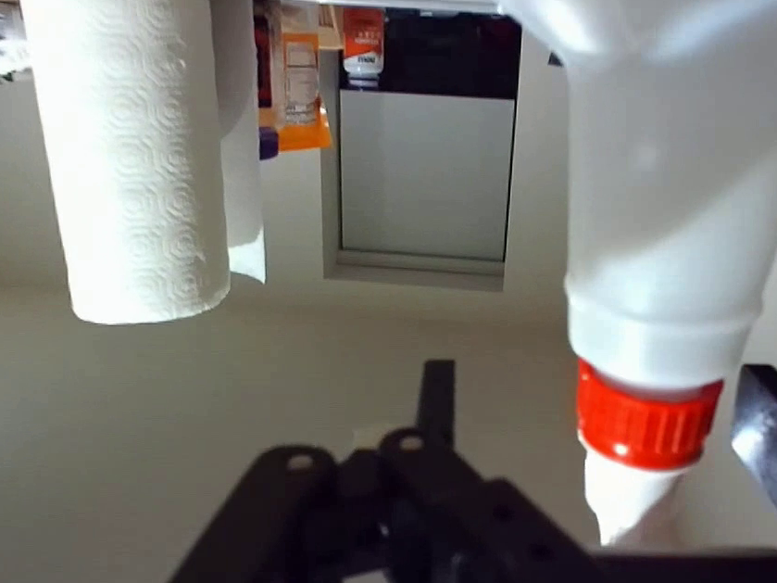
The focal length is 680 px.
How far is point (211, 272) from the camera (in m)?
0.622
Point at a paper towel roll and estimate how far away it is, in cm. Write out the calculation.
Pixel: (130, 154)
Endpoints: (46, 154), (256, 139)
Apparent size = √((256 − 46)² + (154 − 139)²) = 211 px
Physical size ≈ 17.8 cm
Depth = focal length × physical size ÷ apparent size = 680 × 17.8 ÷ 211 = 57.4 cm
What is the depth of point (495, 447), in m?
3.657
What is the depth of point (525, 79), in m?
4.087
